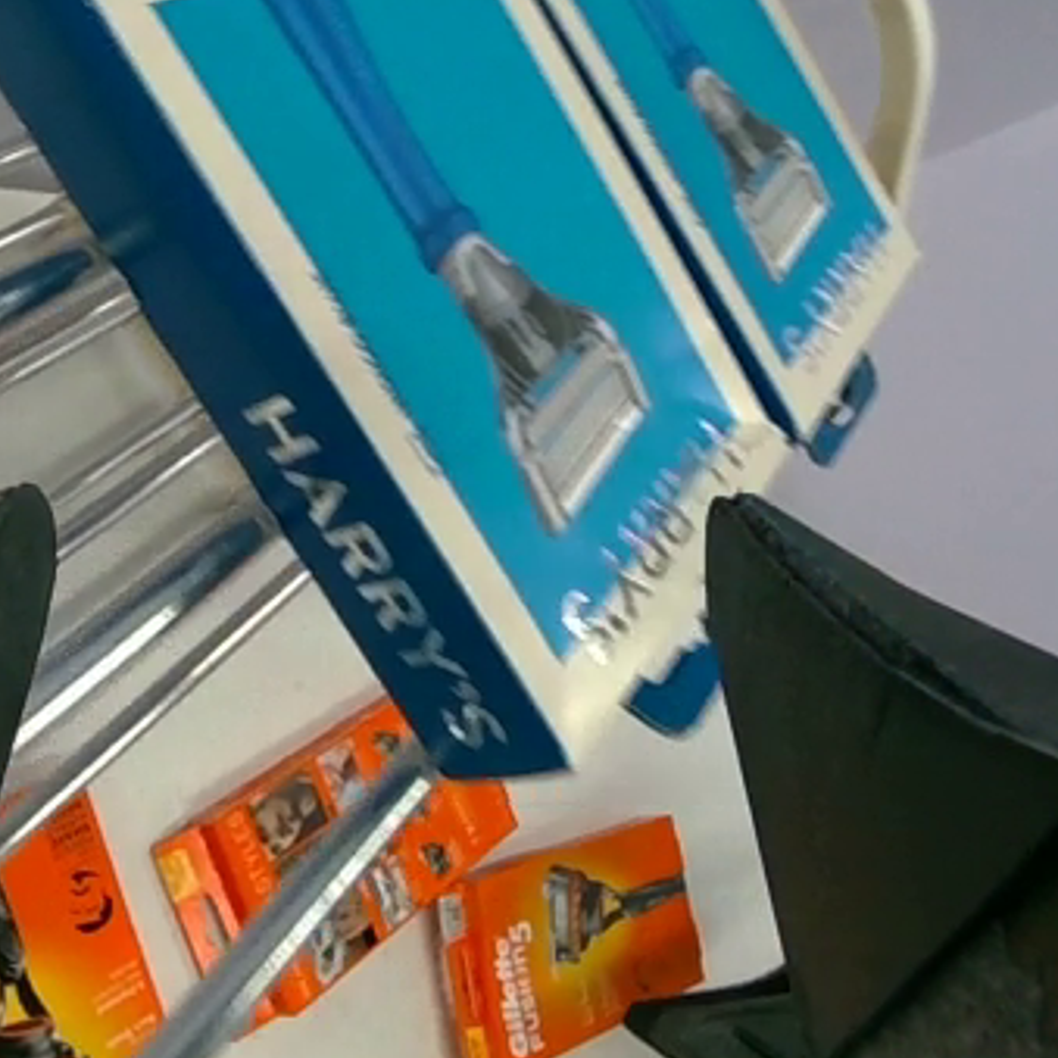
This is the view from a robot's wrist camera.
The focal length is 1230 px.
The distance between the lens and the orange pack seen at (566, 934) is 68.2 centimeters.
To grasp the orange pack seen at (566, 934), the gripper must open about 10.0 centimeters.
